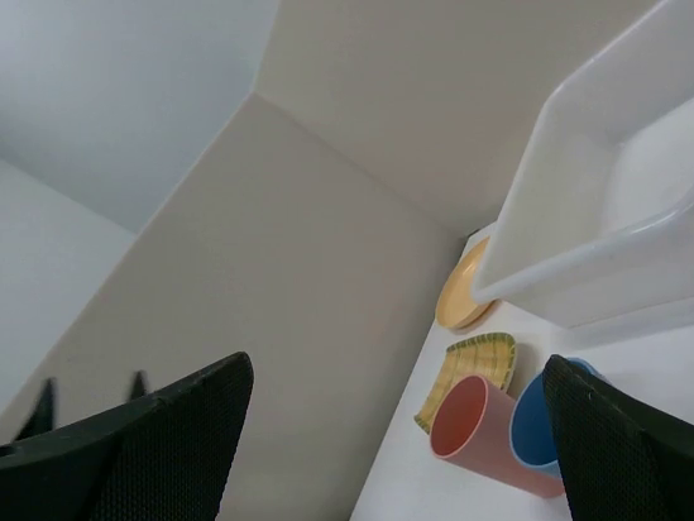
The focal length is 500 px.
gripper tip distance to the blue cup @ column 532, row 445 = 27.2 centimetres
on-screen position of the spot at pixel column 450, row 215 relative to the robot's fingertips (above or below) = above
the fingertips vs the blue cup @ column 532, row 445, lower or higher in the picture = higher
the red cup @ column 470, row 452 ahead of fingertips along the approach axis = 9.5 centimetres
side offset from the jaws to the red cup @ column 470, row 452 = right by 5.3 centimetres
